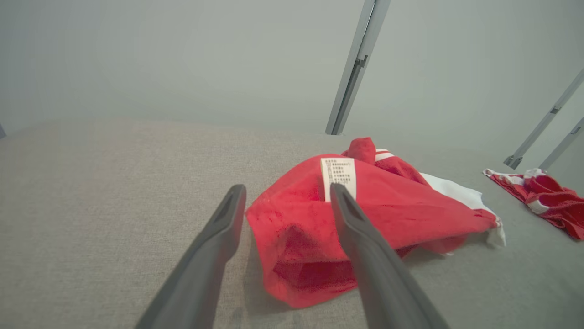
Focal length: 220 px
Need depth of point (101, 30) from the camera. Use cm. Somewhere near 49.0 centimetres.
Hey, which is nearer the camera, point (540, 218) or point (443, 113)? point (540, 218)
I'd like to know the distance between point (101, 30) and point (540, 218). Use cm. Close to 94.3 centimetres.
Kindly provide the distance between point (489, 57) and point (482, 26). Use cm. It's about 12.3 centimetres.
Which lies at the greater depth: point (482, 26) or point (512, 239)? Probably point (482, 26).
